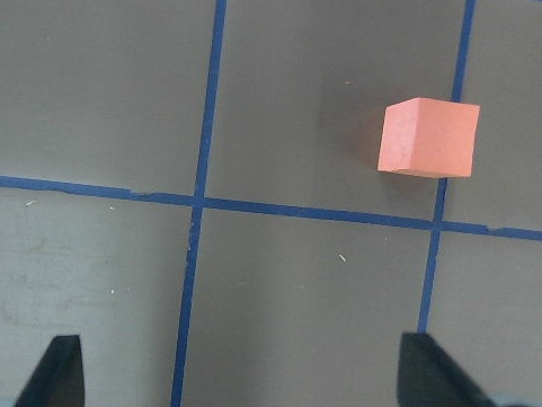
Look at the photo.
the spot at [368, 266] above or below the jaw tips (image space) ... above
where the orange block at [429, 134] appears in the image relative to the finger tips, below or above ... above
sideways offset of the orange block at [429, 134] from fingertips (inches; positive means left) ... -7
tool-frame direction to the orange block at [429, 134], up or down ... up
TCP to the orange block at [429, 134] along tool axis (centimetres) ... 31
